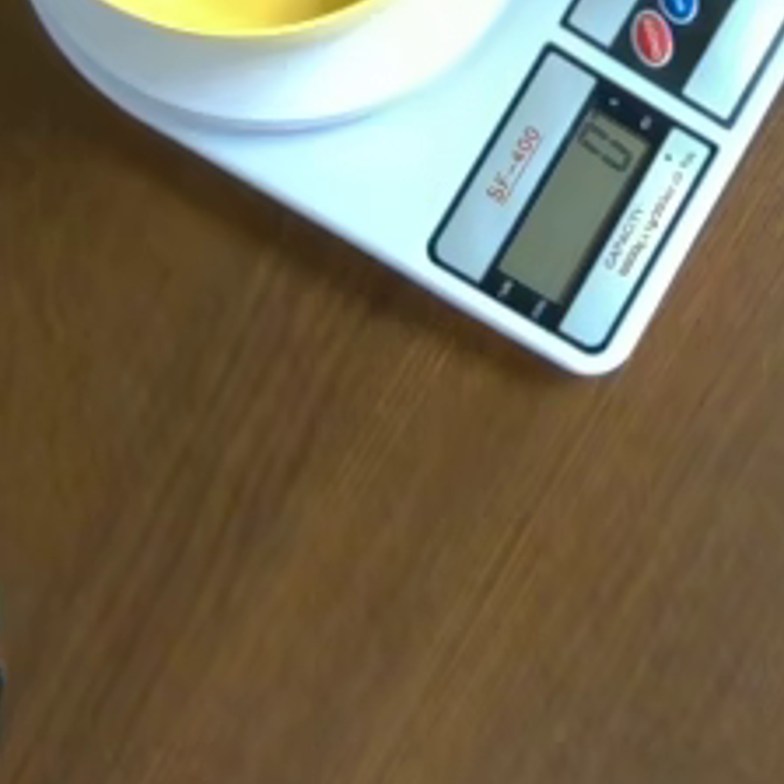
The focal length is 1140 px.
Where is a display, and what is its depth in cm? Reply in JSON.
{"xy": [596, 169], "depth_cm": 31.2}
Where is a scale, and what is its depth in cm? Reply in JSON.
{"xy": [505, 134], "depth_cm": 30.9}
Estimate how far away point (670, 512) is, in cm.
32.0
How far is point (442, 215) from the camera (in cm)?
30.6
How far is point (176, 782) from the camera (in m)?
0.307
